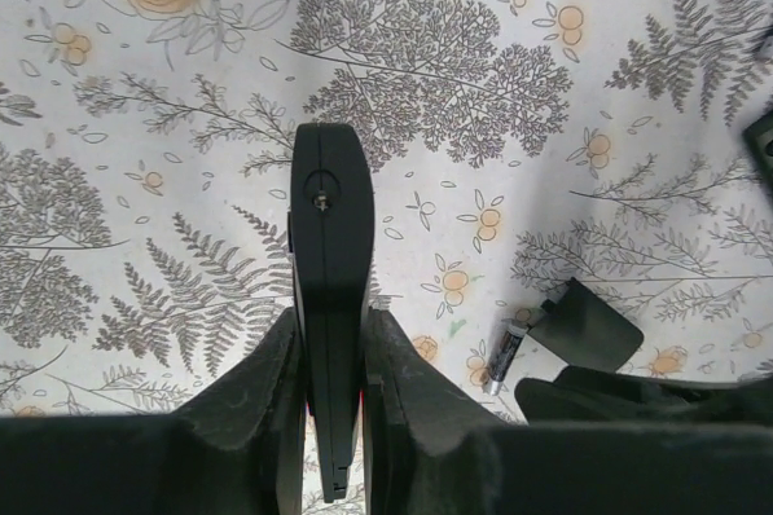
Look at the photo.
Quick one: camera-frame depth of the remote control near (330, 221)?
Roughly 3.4 in

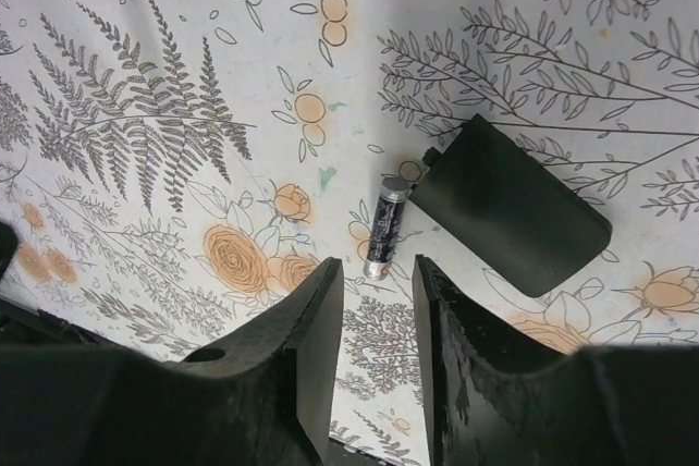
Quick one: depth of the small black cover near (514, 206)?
Roughly 5.8 in

